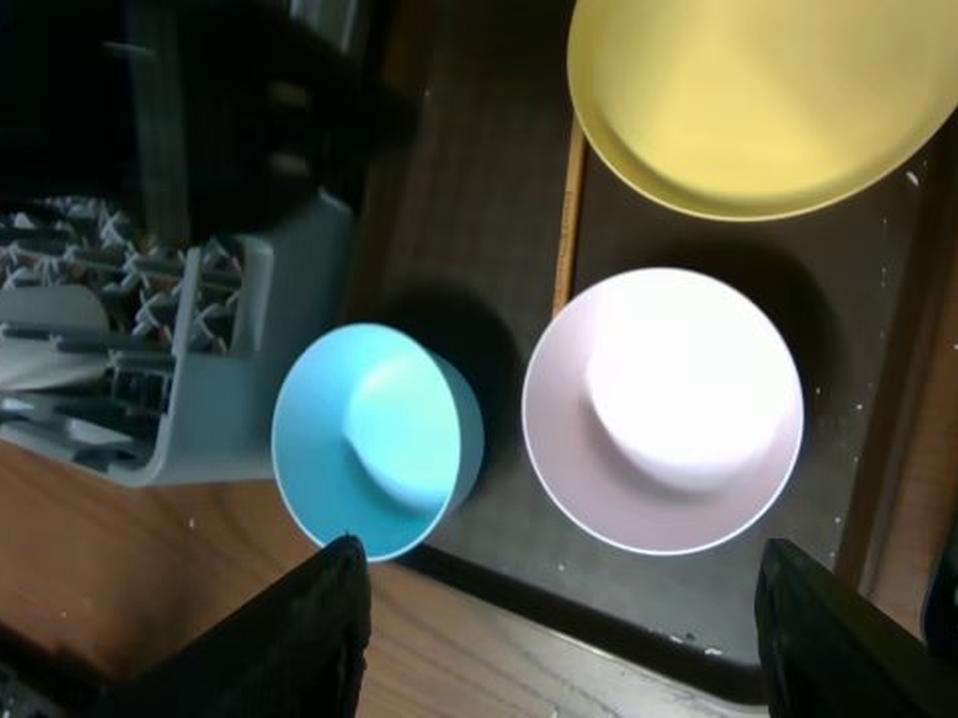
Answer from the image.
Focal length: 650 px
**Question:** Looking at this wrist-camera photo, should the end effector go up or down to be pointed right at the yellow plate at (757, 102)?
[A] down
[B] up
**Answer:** B

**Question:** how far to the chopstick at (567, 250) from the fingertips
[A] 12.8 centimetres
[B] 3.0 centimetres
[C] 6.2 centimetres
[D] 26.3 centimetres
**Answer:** D

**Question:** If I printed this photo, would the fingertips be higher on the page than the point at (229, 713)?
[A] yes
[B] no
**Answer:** A

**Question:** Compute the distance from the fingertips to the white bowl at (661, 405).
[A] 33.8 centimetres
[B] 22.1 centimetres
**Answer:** B

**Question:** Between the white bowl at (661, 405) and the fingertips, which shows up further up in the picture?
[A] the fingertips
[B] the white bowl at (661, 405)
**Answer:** B

